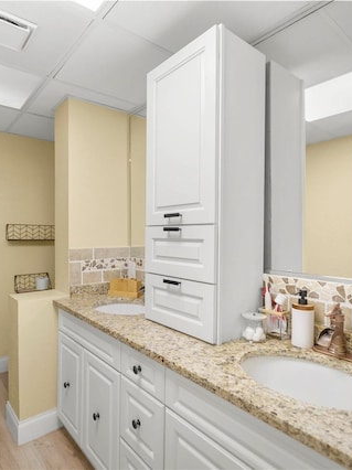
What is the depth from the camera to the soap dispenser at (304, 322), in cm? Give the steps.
Opposite edges: (303, 288), (302, 349)
Real size parallel to the image plane ≈ 24.3 cm
Apparent size = √((303 − 302)² + (349 − 288)²) = 61 px
Focal length ≈ 310 px
Depth = focal length × real size / apparent size = 310 × 24.3 / 61 = 123.5 cm
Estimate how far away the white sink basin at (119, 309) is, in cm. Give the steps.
Opposite edges: (95, 309), (144, 309)
Real size parallel to the image plane ≈ 34.5 cm
Apparent size = 144 − 95 = 49 px
Depth = focal length × real size / apparent size = 310 × 34.5 / 49 = 218.3 cm
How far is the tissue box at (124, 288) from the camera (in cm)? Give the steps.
Opposite edges: (108, 288), (141, 291)
Real size parallel to the image plane ≈ 25.1 cm
Apparent size = √((141 − 108)² + (291 − 288)²) = 33 px
Depth = focal length × real size / apparent size = 310 × 25.1 / 33 = 235.8 cm
